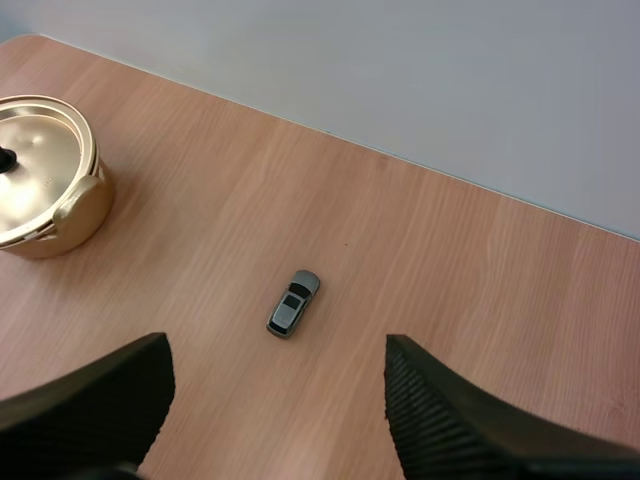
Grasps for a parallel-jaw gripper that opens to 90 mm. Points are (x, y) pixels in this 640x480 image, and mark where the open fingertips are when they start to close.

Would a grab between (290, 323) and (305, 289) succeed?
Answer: No

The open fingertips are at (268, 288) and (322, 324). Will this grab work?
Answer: Yes

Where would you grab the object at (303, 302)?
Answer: [[273, 294], [317, 316]]

